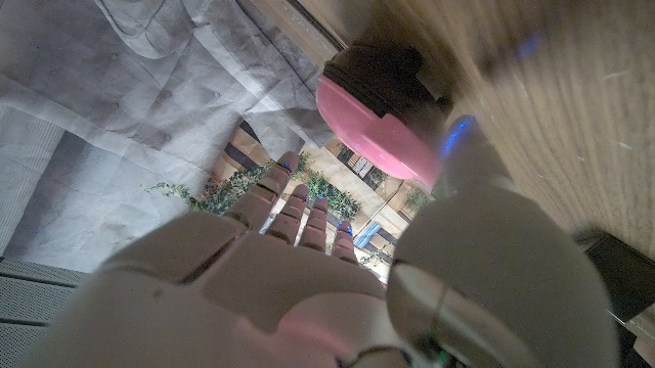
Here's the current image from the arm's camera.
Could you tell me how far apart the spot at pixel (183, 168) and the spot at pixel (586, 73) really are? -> 0.752 meters
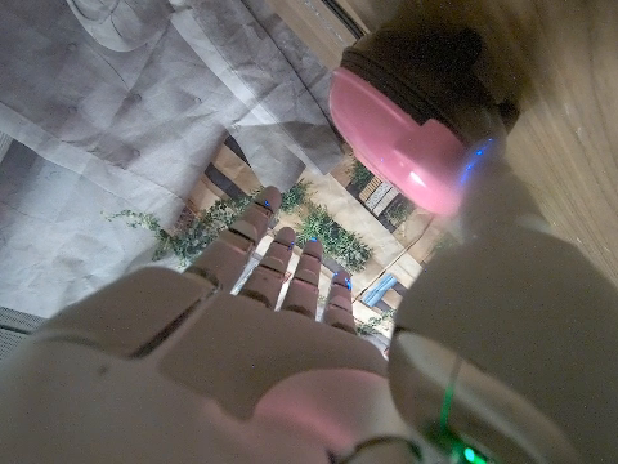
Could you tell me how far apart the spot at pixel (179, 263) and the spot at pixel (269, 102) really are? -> 0.400 meters
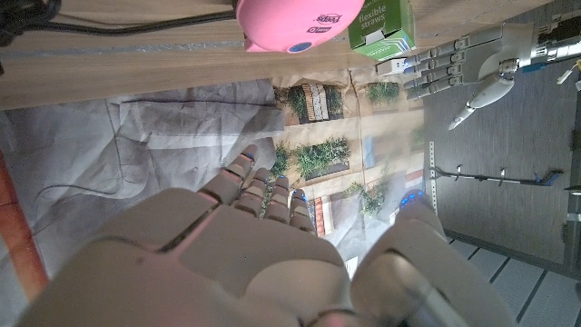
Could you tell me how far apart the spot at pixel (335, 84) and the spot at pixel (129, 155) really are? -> 0.688 meters
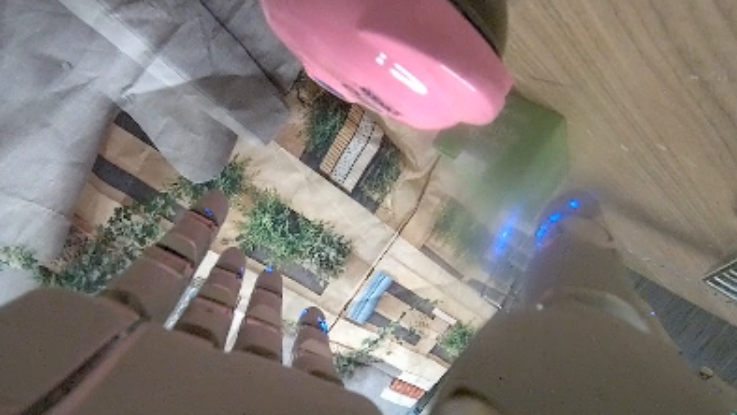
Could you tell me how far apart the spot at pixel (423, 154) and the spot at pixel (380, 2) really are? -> 0.720 meters
